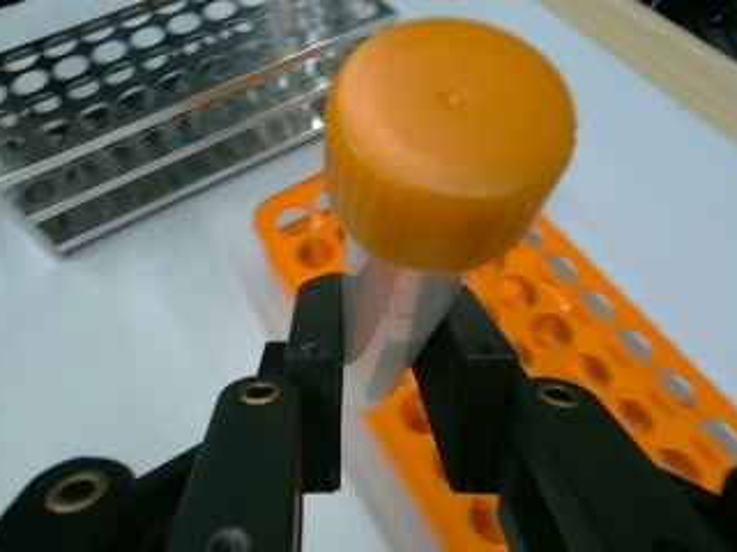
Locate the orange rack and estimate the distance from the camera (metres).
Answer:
[579,320], 0.226 metres

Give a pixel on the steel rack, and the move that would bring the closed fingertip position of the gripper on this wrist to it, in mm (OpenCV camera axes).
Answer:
(153,109), offset (-113, -94, 142)

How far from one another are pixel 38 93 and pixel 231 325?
16.6 cm

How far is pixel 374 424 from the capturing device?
0.212 metres

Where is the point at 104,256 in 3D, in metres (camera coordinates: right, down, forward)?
(-0.162, -0.012, 0.294)

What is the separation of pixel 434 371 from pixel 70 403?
0.239 meters

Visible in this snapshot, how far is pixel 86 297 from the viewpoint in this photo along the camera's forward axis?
28.1cm

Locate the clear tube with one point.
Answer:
[394, 311]

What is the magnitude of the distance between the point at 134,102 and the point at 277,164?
3.88 inches

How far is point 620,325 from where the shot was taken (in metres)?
0.225

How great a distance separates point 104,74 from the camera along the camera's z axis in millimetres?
266

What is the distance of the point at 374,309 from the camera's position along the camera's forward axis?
7.2 centimetres

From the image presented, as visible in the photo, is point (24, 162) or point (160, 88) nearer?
point (24, 162)

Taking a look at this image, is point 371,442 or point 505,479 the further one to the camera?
point 371,442

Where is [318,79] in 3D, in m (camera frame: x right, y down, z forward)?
(-0.031, -0.122, 0.309)

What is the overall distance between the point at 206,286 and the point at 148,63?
130 millimetres

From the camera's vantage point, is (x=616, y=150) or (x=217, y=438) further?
(x=616, y=150)

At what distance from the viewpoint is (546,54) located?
1.269ft

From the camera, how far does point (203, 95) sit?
26.2cm

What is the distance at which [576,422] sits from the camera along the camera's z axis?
0.215 feet
